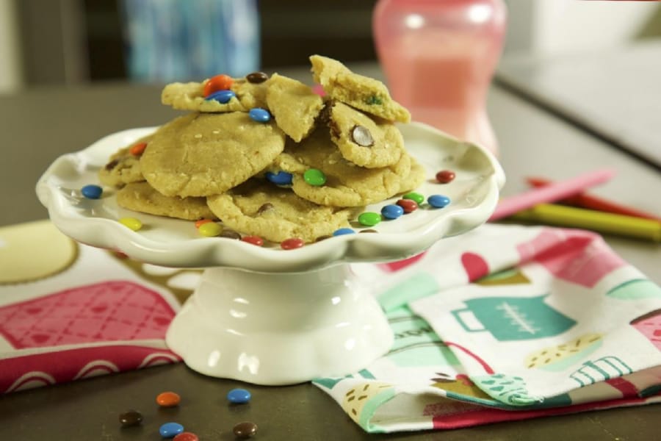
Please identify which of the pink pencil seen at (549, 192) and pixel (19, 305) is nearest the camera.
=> pixel (19, 305)
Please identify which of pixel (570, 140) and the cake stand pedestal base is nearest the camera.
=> cake stand pedestal base
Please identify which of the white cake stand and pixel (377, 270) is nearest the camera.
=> white cake stand
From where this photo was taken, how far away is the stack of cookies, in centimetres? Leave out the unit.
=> 80.4
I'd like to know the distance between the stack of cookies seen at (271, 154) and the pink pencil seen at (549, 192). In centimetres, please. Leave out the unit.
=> 35.1
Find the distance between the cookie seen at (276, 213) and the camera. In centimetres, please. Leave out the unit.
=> 80.1
